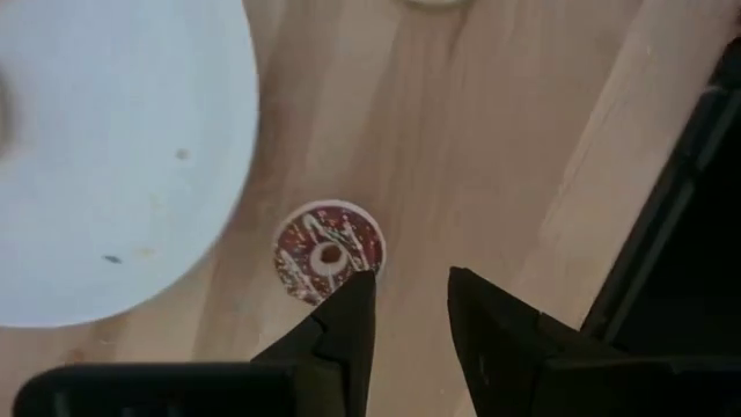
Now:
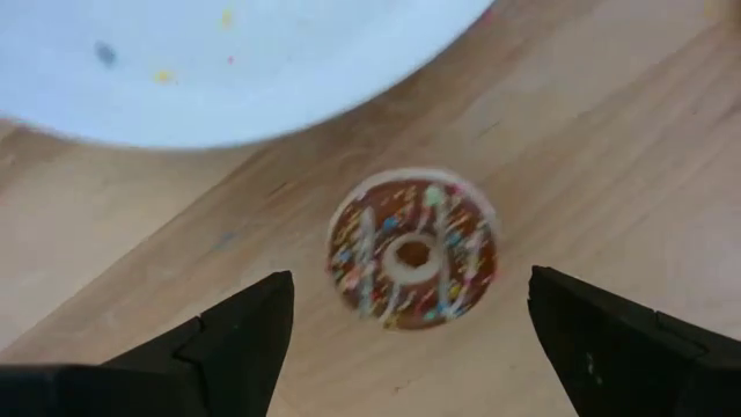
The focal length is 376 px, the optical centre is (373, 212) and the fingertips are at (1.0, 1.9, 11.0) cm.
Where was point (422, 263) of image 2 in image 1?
[339, 255]
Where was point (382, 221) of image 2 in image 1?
[293, 251]
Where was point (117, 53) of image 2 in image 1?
[116, 255]
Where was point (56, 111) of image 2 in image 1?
[107, 302]
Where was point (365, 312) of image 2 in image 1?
[321, 301]
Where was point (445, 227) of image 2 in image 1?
[327, 231]
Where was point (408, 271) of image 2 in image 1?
[334, 265]
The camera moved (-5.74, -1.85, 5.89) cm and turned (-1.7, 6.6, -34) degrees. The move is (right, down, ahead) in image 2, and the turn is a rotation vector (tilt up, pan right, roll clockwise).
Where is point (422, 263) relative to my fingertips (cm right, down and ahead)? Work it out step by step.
Same point in image 1: (339, 255)
Lens distortion: small
Corrected for the turn = (339, 255) rotated by (1.7, -6.6, 34) degrees = (282, 206)
Disparity in x = 282 - 422 = -140 px
Pixels from centre = 282 - 373 = -91 px
Depth = (focal length * move right - pixels from centre * move ahead) / disparity = (376 * (-5.74) - (-91) * 5.89) / (-140) = (-2158.24 - (-535.99)) / (-140) = -1622.25 / (-140) = 11.6 cm
Right of the camera = (x - centre x) * depth / focal length = (422 - 373) * 11.6 / 376 = 1.5 cm
Down from the camera = (y - centre y) * depth / focal length = (263 - 212) * 11.6 / 376 = 1.6 cm
Offset = (right, down, depth) - fingertips = (1.5, 1.6, 11.6) - (1.0, 1.9, 11.0) = (0.5, -0.3, 0.6) cm
Between the fingers? maybe
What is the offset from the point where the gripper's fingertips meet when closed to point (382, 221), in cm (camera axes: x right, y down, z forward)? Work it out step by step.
Same point in image 1: (293, 251)
Lens distortion: small
Corrected for the turn = (293, 251) rotated by (1.7, -6.6, 34) degrees = (244, 176)
Disparity in x = 244 - 382 = -138 px
Pixels from centre = 244 - 373 = -129 px
Depth = (focal length * move right - pixels from centre * move ahead) / disparity = (376 * (-5.74) - (-129) * 5.89) / (-138) = (-2158.24 - (-759.81)) / (-138) = -1398.43 / (-138) = 10.1 cm
Right of the camera = (x - centre x) * depth / focal length = (382 - 373) * 10.1 / 376 = 0.2 cm
Down from the camera = (y - centre y) * depth / focal length = (221 - 212) * 10.1 / 376 = 0.2 cm
Offset = (right, down, depth) - fingertips = (0.2, 0.2, 10.1) - (1.0, 1.9, 11.0) = (-0.8, -1.7, -0.9) cm
Between the fingers? no
